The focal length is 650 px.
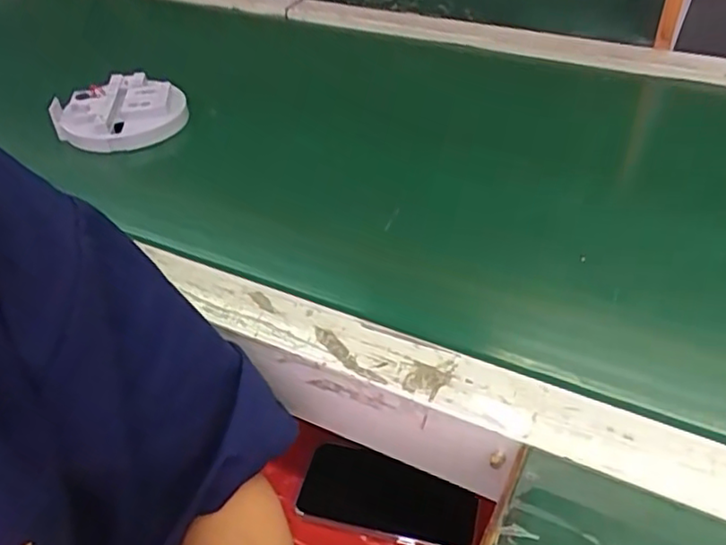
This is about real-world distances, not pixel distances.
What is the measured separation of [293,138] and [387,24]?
22.6 centimetres

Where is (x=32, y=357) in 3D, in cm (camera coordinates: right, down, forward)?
(-11.4, 2.9, 22.2)

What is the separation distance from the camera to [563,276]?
61.6cm

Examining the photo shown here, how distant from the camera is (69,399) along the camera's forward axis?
23.8 cm

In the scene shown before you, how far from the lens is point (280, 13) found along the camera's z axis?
0.757 metres

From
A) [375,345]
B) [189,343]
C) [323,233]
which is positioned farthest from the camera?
[323,233]

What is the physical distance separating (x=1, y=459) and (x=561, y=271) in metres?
0.505

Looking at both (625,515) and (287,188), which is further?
(287,188)

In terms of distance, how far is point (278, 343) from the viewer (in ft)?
1.151

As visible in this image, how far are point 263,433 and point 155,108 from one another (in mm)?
330

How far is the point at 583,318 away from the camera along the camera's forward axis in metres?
0.648

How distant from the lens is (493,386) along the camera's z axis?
326mm

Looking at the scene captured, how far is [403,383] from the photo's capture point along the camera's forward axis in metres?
0.329

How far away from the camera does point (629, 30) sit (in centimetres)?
76.7

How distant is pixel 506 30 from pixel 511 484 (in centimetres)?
50.0

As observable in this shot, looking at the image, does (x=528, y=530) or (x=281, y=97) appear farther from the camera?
(x=281, y=97)

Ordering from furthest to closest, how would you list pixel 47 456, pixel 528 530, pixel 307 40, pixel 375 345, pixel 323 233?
1. pixel 323 233
2. pixel 307 40
3. pixel 375 345
4. pixel 528 530
5. pixel 47 456

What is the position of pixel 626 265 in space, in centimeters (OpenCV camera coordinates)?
(22.3, -0.6, 54.8)

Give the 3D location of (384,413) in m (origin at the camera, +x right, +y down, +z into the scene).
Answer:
(0.011, 0.074, 0.338)

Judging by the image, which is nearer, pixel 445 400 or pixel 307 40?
pixel 445 400

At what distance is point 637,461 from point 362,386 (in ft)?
0.437

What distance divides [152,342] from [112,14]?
77.6 centimetres

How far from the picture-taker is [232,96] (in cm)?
89.2
